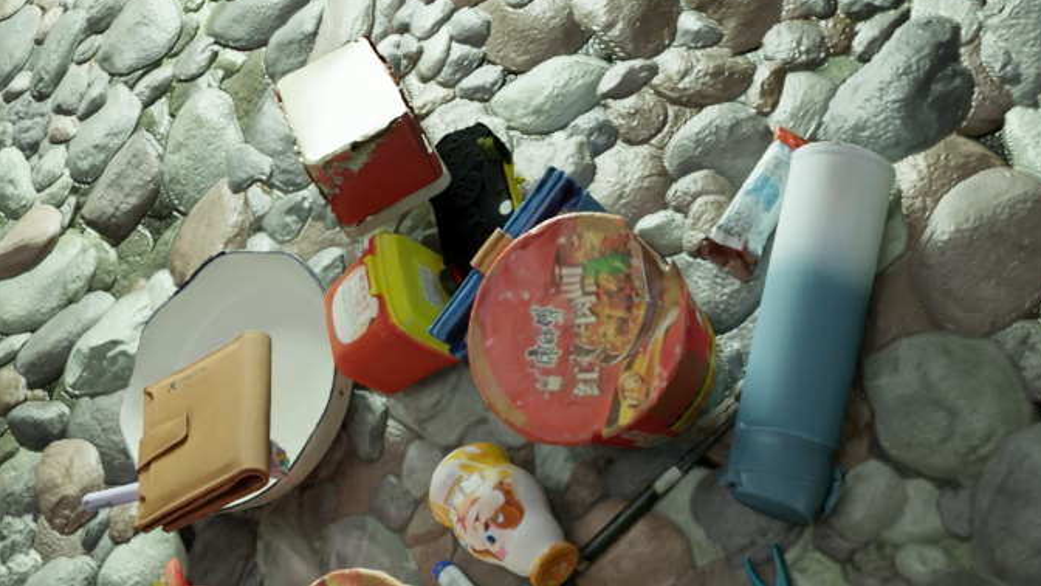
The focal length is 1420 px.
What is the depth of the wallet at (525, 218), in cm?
91.4
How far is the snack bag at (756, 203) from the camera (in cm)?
89.7
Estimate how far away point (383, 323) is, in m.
0.940
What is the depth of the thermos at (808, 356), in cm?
83.7
